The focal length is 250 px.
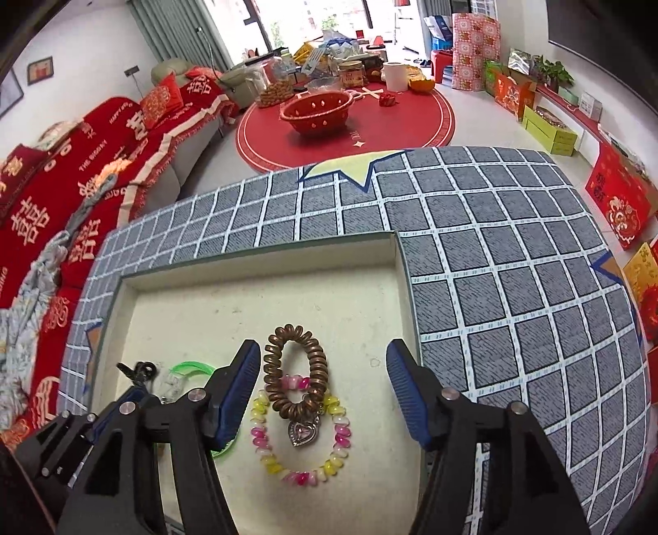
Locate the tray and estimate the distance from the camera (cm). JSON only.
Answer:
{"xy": [405, 296], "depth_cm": 14.6}

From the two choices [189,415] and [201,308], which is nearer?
[189,415]

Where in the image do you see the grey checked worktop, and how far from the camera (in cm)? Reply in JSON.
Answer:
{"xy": [494, 288], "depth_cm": 15.4}

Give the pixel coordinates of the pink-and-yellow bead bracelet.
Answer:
(302, 438)

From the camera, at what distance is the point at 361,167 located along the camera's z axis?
25.4cm

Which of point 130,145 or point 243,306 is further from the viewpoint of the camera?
point 130,145

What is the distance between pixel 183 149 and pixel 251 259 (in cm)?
146.1

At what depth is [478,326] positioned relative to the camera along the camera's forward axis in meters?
0.146

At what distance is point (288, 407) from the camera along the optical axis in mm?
132

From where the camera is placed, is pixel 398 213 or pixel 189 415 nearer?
pixel 189 415

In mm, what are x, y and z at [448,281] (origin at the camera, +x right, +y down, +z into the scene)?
(91, 0, 167)

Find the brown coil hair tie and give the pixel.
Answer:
[297,375]

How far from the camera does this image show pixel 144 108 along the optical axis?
1.275 meters

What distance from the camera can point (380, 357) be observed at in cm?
15.3

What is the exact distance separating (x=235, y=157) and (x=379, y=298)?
1709 millimetres

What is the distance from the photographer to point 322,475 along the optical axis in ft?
0.382

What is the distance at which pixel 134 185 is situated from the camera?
33.19 inches

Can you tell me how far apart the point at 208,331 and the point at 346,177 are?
0.664 feet

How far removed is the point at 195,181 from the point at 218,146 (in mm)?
457

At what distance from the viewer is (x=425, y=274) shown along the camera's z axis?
6.89 inches

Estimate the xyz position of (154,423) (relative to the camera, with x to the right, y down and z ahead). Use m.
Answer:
(-0.057, 0.048, 0.062)
